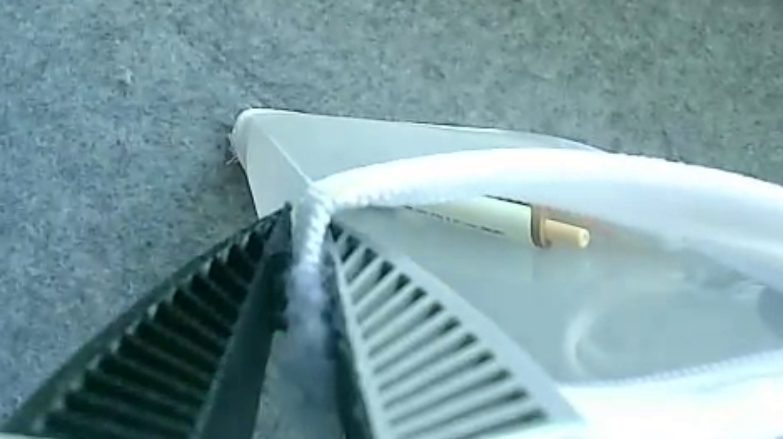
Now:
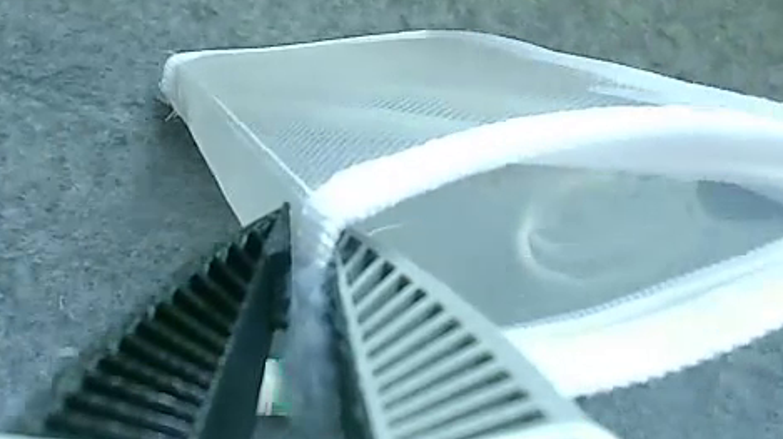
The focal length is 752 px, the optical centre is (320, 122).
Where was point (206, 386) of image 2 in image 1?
on the gripper
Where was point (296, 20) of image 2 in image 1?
[515, 110]
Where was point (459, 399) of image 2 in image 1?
on the gripper
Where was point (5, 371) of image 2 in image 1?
hidden
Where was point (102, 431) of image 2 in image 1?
on the gripper
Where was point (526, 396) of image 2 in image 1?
on the gripper
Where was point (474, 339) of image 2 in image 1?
on the gripper
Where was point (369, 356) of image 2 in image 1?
on the gripper
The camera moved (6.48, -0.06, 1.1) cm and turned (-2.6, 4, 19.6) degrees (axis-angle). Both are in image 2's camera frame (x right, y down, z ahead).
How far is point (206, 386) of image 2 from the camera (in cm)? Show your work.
In image 1: it moves with the camera, so can't triangulate
Depth ≈ 9.4 cm
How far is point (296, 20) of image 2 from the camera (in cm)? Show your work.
In image 1: (515, 110)
Lens distortion: small
With the camera's turn undone = (515, 110) rotated by (2.6, -4, -19.6) degrees = (441, 22)
Shift in x = 441 - 296 = 145 px
Pixels from centre = 441 - 320 = 121 px
Depth = (focal length × move right - pixels from centre × move ahead) / shift = (752 × 6.48 - 121 × 1.1) / 145 = (4872.96 - 133.1) / 145 = 4739.86 / 145 = 32.7 cm
